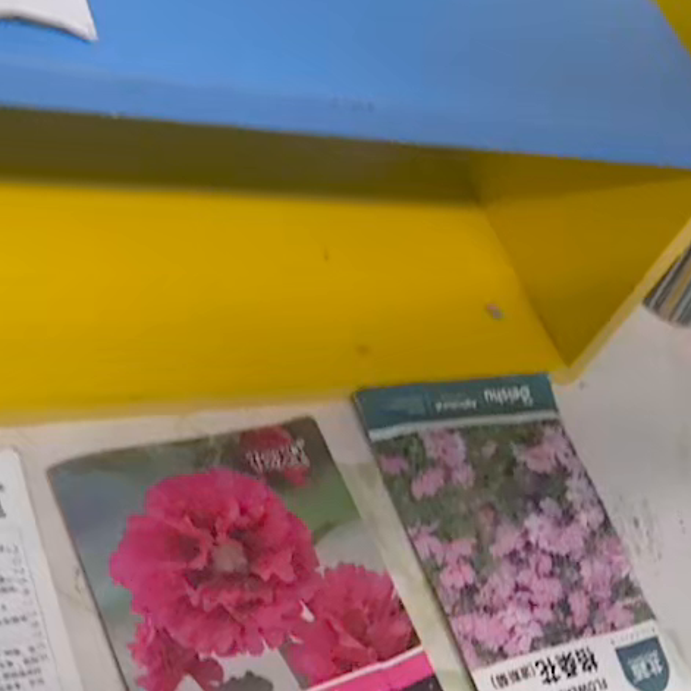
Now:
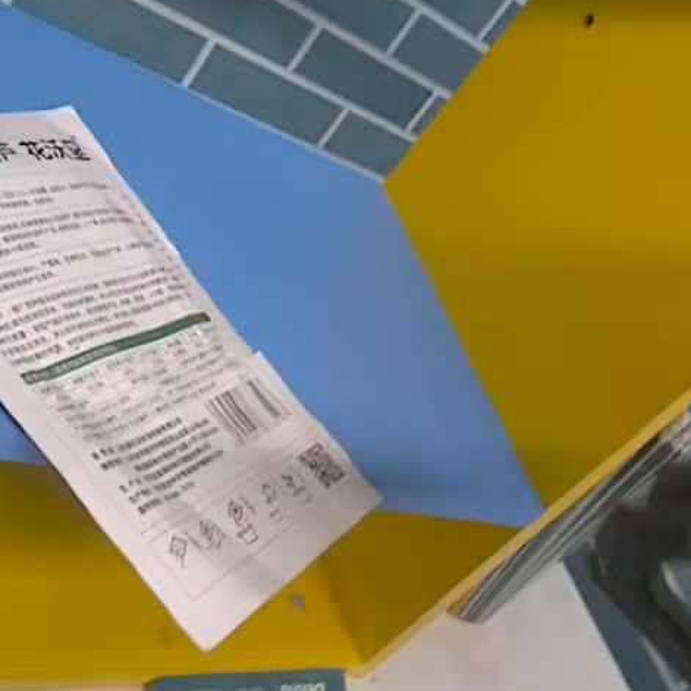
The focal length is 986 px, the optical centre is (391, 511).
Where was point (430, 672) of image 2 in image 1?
[641, 373]
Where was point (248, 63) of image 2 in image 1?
out of view
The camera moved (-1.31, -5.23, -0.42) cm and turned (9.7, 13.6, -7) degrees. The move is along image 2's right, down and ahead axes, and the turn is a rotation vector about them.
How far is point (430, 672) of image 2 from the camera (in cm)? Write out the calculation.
Match in image 1: (641, 373)
Lens distortion: small, but non-square pixels can throw off triangulation
Depth by eye ≈ 56.9 cm
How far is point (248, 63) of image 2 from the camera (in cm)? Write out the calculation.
Match in image 1: out of view, so can't triangulate
Depth by eye ≈ 66.2 cm
